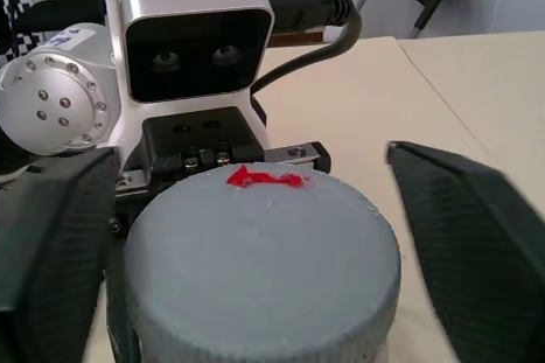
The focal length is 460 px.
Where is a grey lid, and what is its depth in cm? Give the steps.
Pixel: (263, 286)
Opposite edges: (126, 279), (399, 279)
Size in the image = 399 - 126 = 273 px
True size: about 4.6 cm
Depth = focal length * true size / size in the image = 460 * 4.6 / 273 = 7.8 cm
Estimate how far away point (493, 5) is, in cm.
101.0
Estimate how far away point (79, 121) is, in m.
0.237
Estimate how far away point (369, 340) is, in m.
0.070
